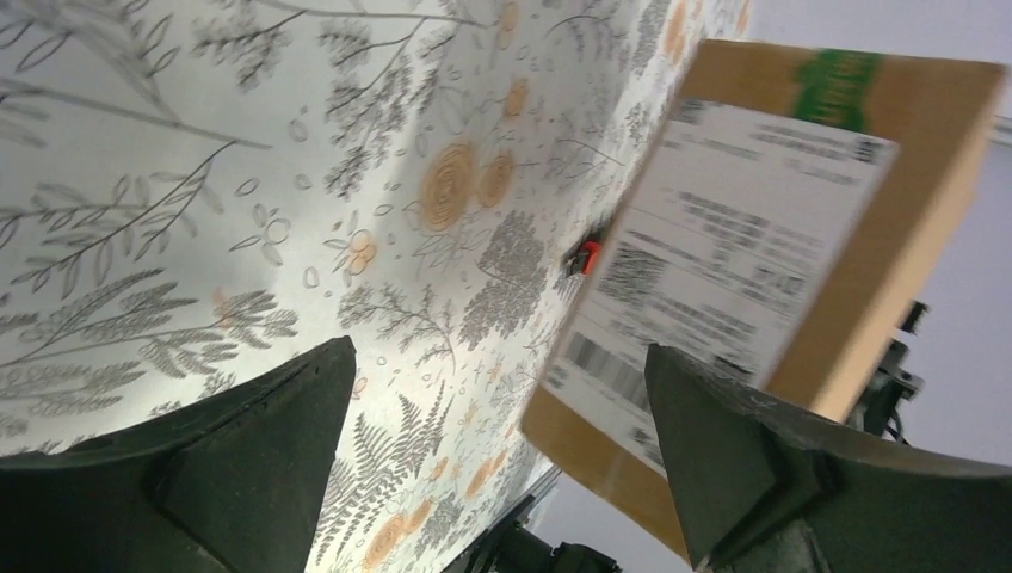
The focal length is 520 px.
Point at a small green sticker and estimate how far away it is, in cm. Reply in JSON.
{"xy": [834, 76], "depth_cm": 16.5}
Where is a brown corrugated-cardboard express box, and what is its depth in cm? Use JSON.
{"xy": [918, 102], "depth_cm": 15.3}
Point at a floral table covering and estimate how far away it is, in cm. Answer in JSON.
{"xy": [303, 172], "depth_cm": 14.8}
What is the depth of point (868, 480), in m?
0.062
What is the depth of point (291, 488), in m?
0.105
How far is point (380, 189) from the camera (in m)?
0.179
